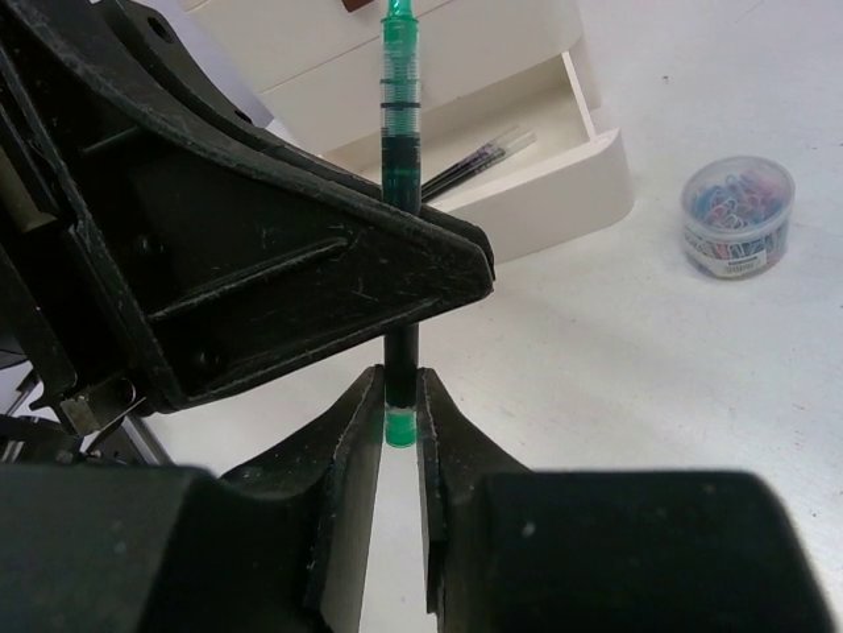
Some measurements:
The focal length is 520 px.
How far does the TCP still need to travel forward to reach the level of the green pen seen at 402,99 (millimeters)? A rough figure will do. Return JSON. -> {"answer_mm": 36}
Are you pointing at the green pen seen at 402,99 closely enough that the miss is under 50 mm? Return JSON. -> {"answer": false}
